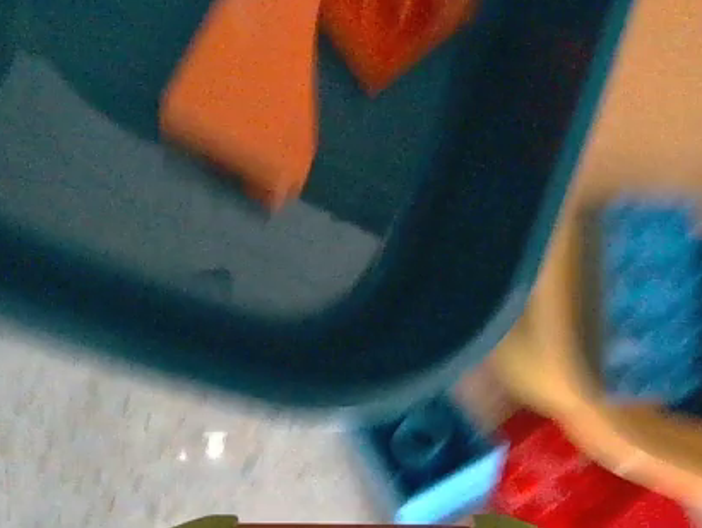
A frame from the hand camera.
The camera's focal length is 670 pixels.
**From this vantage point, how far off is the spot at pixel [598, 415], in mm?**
152 mm

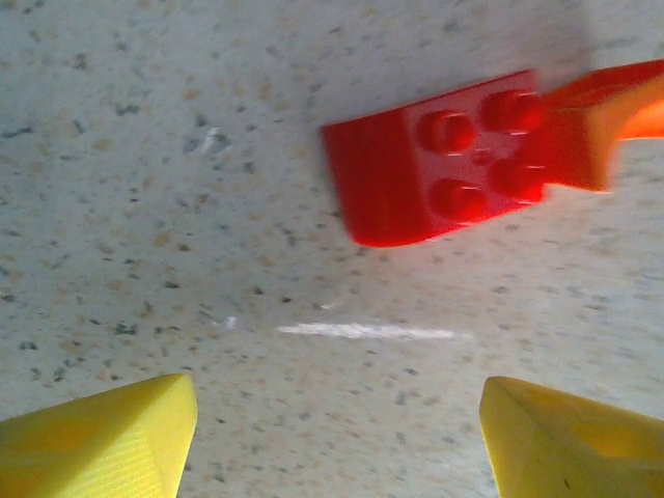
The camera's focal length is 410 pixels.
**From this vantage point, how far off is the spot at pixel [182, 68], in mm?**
93 mm

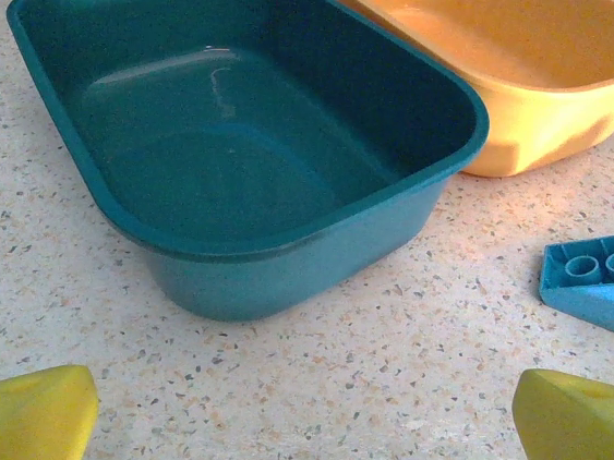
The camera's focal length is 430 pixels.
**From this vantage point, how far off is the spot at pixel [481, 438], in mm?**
155 mm

